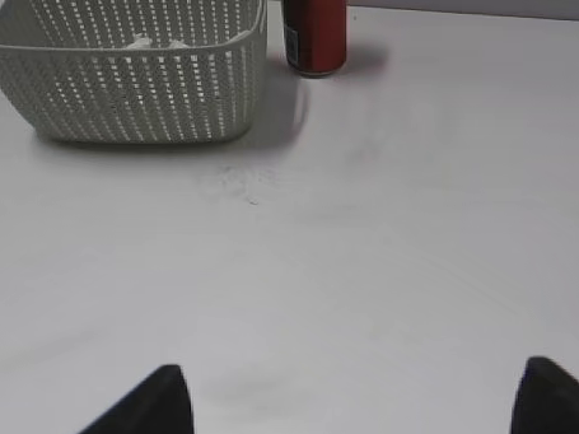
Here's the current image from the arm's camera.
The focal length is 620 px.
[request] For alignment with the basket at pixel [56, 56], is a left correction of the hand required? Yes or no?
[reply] Yes.
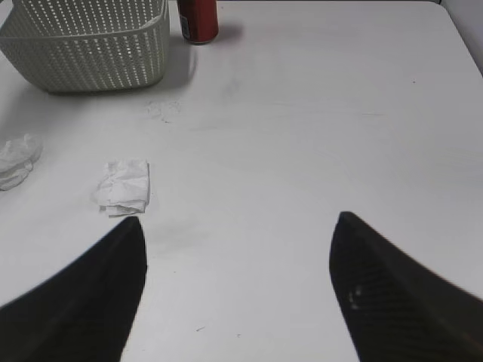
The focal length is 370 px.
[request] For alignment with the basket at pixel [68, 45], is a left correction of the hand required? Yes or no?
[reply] Yes.
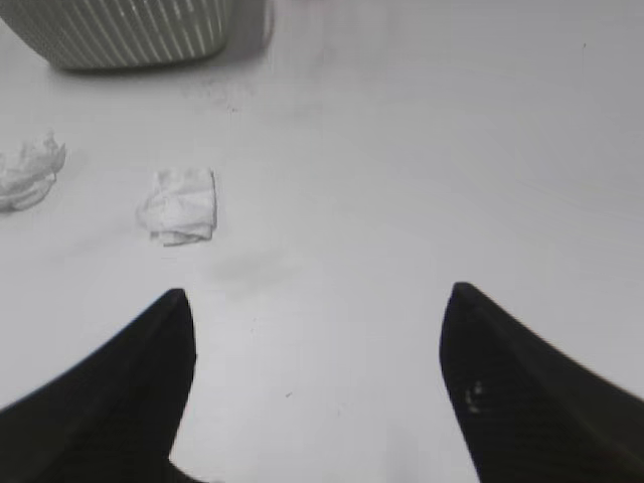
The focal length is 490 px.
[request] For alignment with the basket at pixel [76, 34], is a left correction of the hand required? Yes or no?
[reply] Yes.
